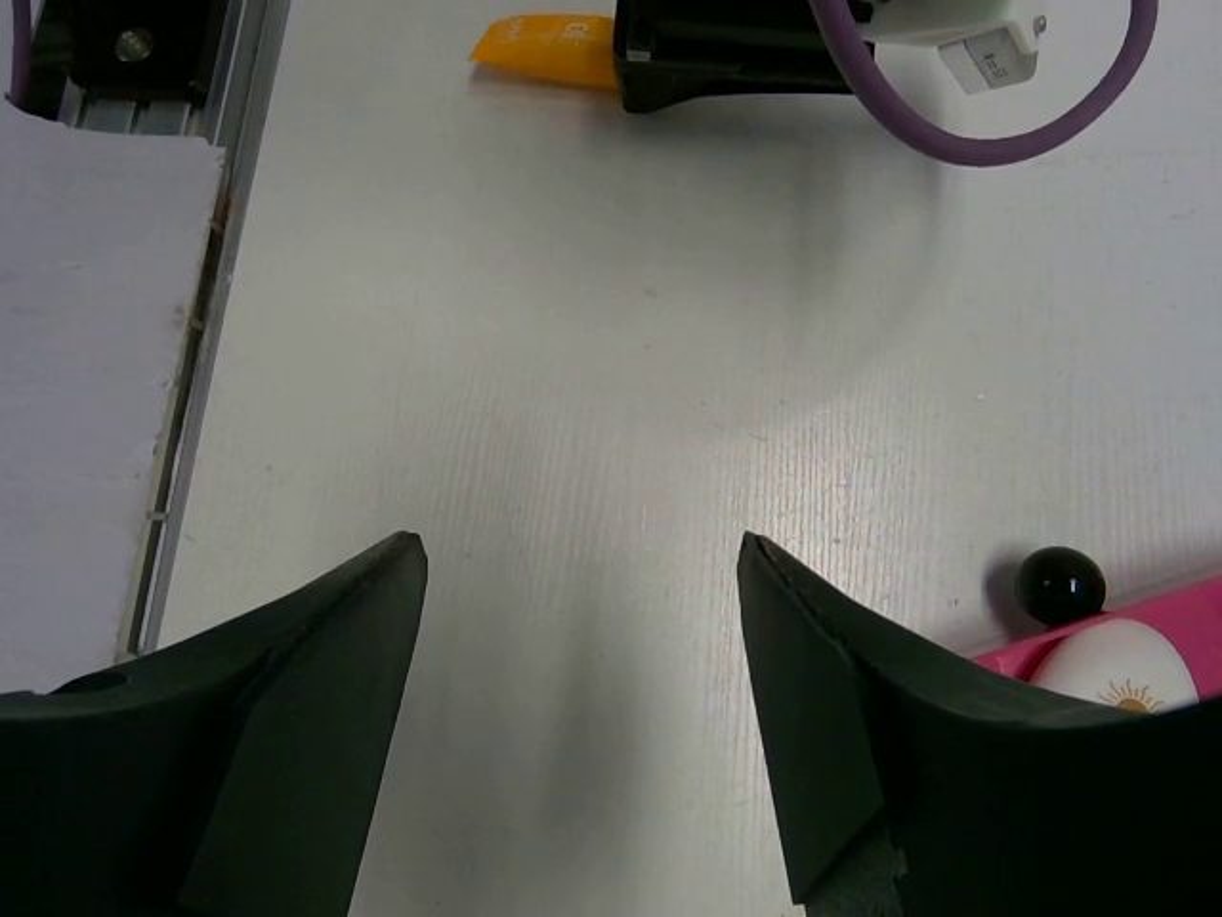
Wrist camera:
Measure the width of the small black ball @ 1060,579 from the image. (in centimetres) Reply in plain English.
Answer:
The small black ball @ 1060,579 has a width of 3.0 centimetres.
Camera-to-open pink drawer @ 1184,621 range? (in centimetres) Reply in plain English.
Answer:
The open pink drawer @ 1184,621 lies at roughly 29.3 centimetres from the camera.
